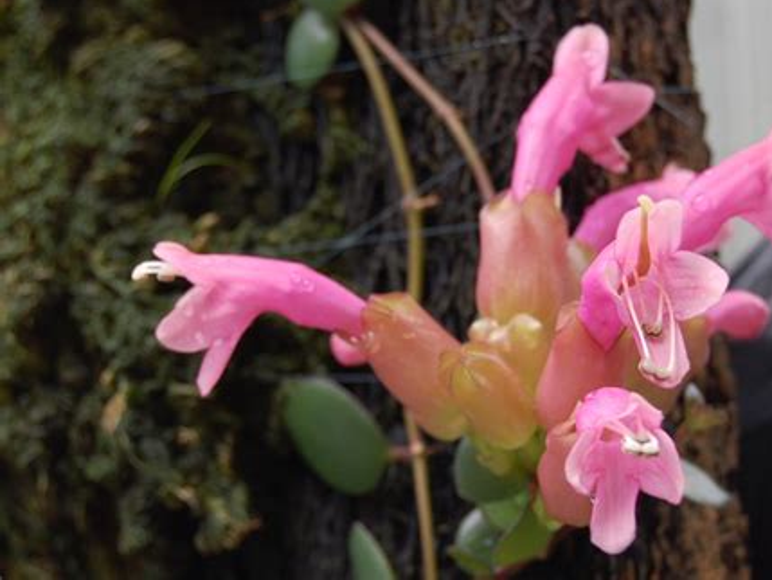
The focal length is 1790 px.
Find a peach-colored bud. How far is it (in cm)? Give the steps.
Pixel: (412, 361)
Endpoints: (380, 296), (450, 438)
Size in pixels = sqrt((450 - 380)^2 + (438 - 296)^2) = 158 px
True size ≈ 1.7 cm
Depth = focal length * true size / size in pixels = 1790 * 1.7 / 158 = 19.3 cm
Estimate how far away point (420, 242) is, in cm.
22.7
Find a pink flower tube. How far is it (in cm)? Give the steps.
Pixel: (242, 301)
Endpoints: (134, 278), (364, 303)
Size in pixels = sqrt((364 - 134)^2 + (303 - 278)^2) = 231 px
True size ≈ 2.4 cm
Depth = focal length * true size / size in pixels = 1790 * 2.4 / 231 = 18.6 cm
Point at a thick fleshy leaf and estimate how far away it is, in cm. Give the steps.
Pixel: (335, 435)
Endpoints: (294, 382), (375, 487)
Size in pixels = sqrt((375 - 294)^2 + (487 - 382)^2) = 133 px
True size ≈ 1.7 cm
Depth = focal length * true size / size in pixels = 1790 * 1.7 / 133 = 22.9 cm
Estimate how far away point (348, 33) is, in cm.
23.4
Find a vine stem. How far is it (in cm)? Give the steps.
Pixel: (432, 103)
Endpoints: (362, 18), (493, 195)
Size in pixels = sqrt((493 - 362)^2 + (195 - 18)^2) = 220 px
True size ≈ 2.8 cm
Depth = focal length * true size / size in pixels = 1790 * 2.8 / 220 = 22.8 cm
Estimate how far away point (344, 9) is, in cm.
23.2
